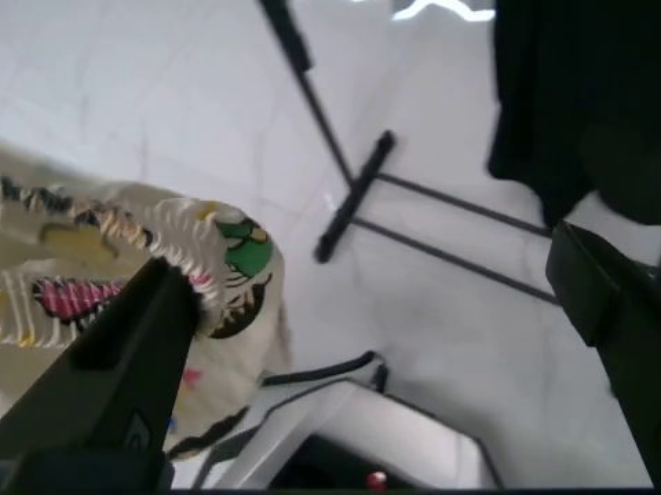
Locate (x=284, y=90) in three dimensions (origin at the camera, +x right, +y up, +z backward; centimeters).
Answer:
(-14.0, 48.7, -137.8)

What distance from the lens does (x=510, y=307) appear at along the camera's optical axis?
97.6 cm

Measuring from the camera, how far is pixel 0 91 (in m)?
1.820

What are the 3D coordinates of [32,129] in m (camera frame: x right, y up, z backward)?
(-1.094, 0.433, -1.668)

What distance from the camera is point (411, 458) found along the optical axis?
701 mm

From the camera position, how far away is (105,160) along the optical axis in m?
1.489

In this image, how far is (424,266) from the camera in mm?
1067

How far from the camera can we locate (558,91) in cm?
45.5

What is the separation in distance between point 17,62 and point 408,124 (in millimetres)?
1677

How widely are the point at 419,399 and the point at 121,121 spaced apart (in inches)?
51.65

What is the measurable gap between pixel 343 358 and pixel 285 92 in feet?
2.707

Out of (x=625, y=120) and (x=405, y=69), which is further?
(x=405, y=69)

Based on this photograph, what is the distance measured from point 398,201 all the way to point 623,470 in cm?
74.6

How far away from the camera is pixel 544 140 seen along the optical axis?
53.6 cm

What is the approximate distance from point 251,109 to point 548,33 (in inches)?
42.60

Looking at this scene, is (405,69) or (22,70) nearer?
(405,69)

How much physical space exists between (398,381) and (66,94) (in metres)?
1.587

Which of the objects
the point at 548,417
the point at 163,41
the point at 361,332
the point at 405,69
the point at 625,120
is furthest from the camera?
the point at 163,41

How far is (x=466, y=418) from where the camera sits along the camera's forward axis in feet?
3.032

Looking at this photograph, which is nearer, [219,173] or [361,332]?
[361,332]

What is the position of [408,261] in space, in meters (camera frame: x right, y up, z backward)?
(0.192, -0.035, -1.082)

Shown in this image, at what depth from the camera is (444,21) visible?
1.307 metres

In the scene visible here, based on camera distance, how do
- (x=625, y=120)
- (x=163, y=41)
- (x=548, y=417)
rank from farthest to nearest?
(x=163, y=41) > (x=548, y=417) > (x=625, y=120)
